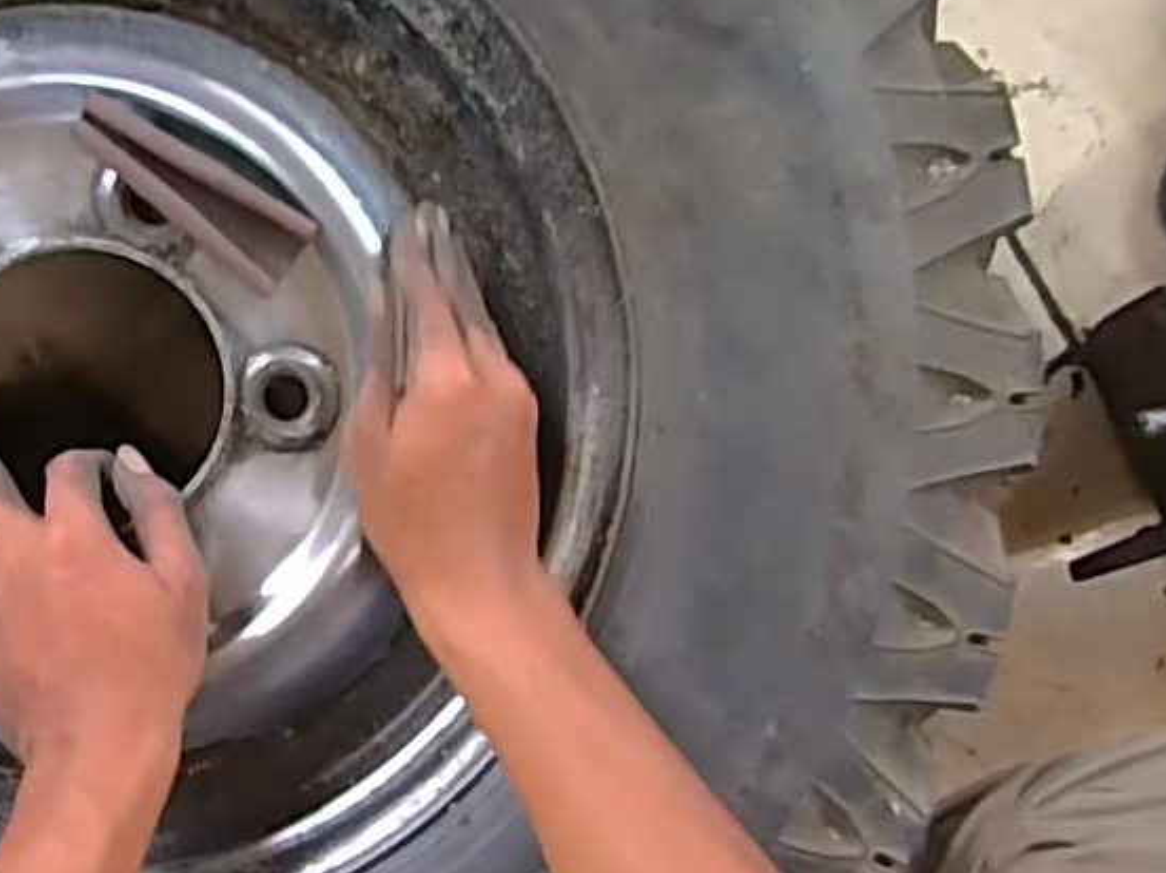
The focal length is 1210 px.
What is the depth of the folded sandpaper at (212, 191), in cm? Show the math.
Endpoints: (81, 107), (296, 260)
Real size ≈ 10.8 cm
Apparent size = √((296 - 81)² + (260 - 107)²) = 264 px
Distance from the camera = focal length · real size / apparent size = 1210 · 10.8 / 264 = 49.5 cm
